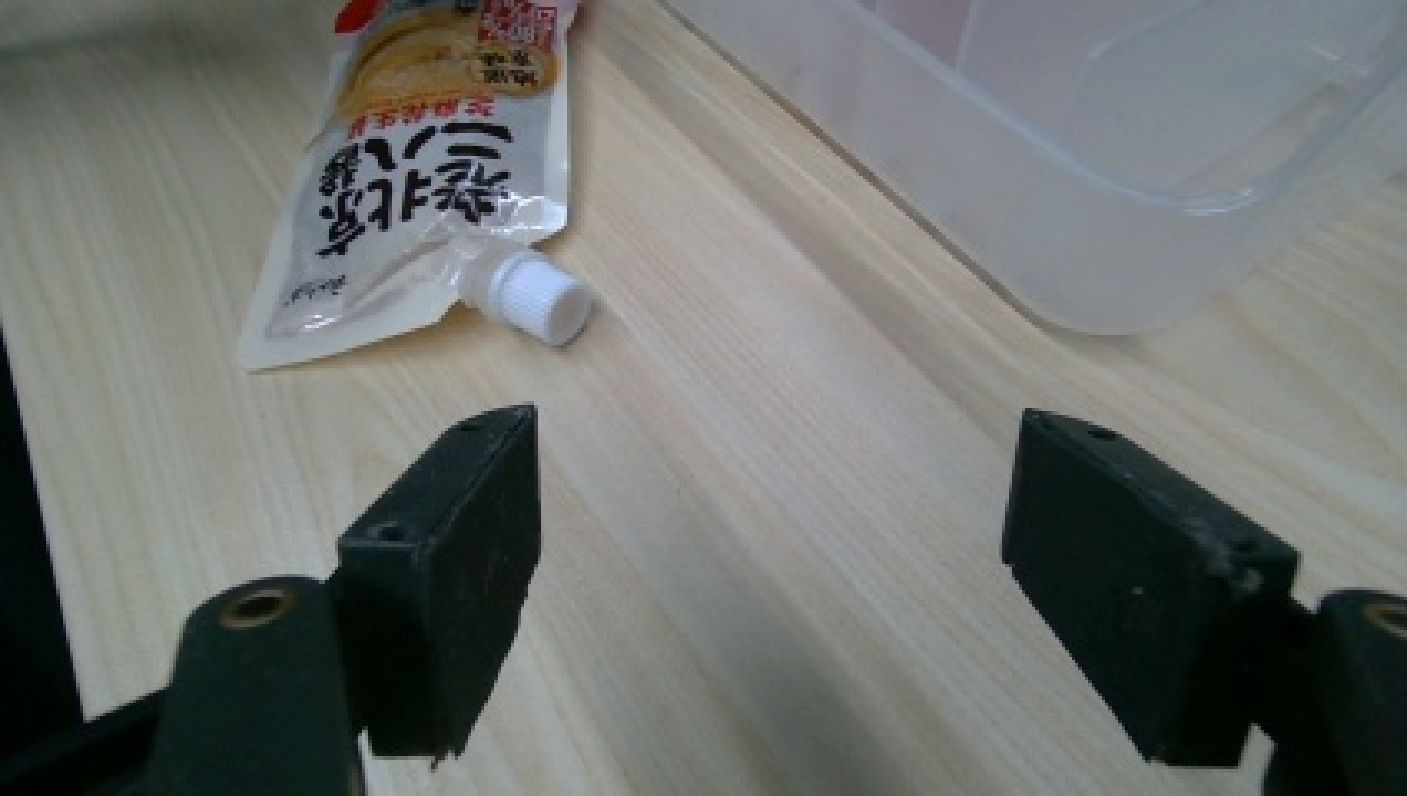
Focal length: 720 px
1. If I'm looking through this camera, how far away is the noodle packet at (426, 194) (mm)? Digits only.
200
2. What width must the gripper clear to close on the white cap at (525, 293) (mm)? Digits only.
17
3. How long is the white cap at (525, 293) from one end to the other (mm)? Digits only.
26
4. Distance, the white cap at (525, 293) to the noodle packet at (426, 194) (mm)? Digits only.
52
